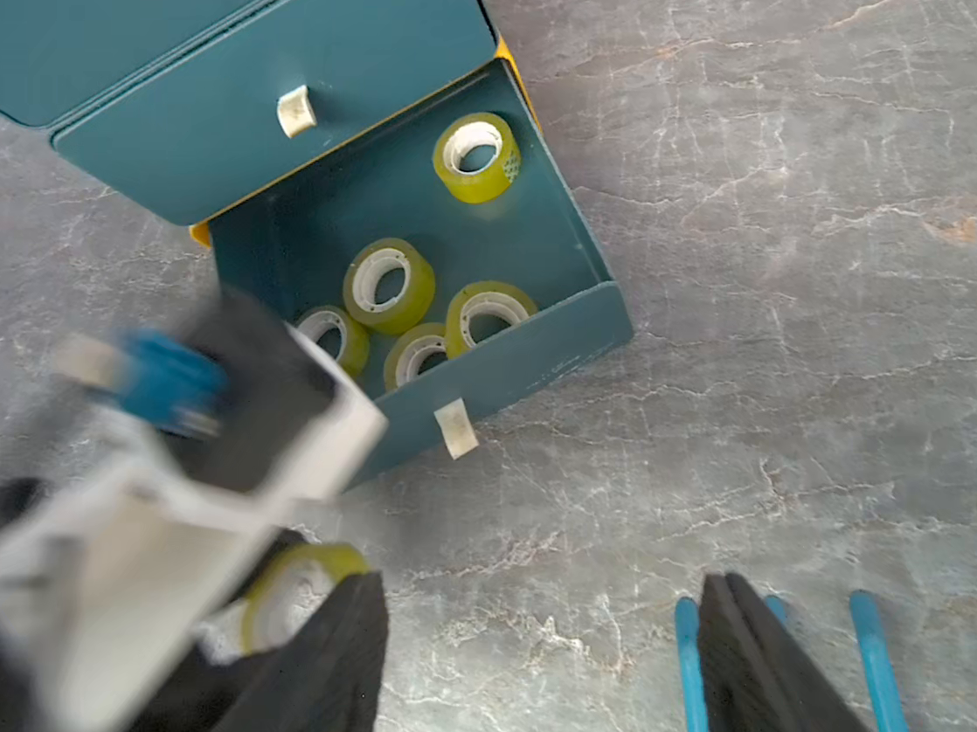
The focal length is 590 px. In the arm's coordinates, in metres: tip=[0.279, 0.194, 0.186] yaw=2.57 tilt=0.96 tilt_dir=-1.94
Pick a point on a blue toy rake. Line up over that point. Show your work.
Blue toy rake: at (871, 678)
Spot straight below the gripper: (654, 607)
Error right in the picture ≈ 0.073 m
Error up in the picture ≈ -0.020 m
Picture right, in the arm's axes = (cos(yaw), sin(yaw)) = (cos(2.57), sin(2.57)) = (-0.841, 0.541)
Picture up, in the arm's axes = (-sin(yaw), cos(yaw)) = (-0.541, -0.841)
Move = error right × picture right + error up × picture up = 0.073 × (-0.841, 0.541) + (-0.020) × (-0.541, -0.841) = (-0.051, 0.056) m
New position = tip + move = (0.279, 0.194) + (-0.051, 0.056) = (0.228, 0.250) m
Distance to move = √((-0.051)² + 0.056²) = 0.076 m
Lined up already (within 0.02 m)? 0.076 ≥ 0.02, so no
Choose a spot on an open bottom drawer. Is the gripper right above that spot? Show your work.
Open bottom drawer: at (586, 321)
Spot straight below the gripper: (654, 607)
Error right in the picture ≈ -0.016 m
Error up in the picture ≈ 0.102 m
Picture right, in the arm's axes = (cos(yaw), sin(yaw)) = (cos(2.57), sin(2.57)) = (-0.841, 0.541)
Picture up, in the arm's axes = (-sin(yaw), cos(yaw)) = (-0.541, -0.841)
Move = error right × picture right + error up × picture up = -0.016 × (-0.841, 0.541) + 0.102 × (-0.541, -0.841) = (-0.042, -0.094) m
New position = tip + move = (0.279, 0.194) + (-0.042, -0.094) = (0.237, 0.100) m
Distance to move = √((-0.042)² + (-0.094)²) = 0.103 m
Lined up (within 0.02 m)? 0.103 ≥ 0.02, so no
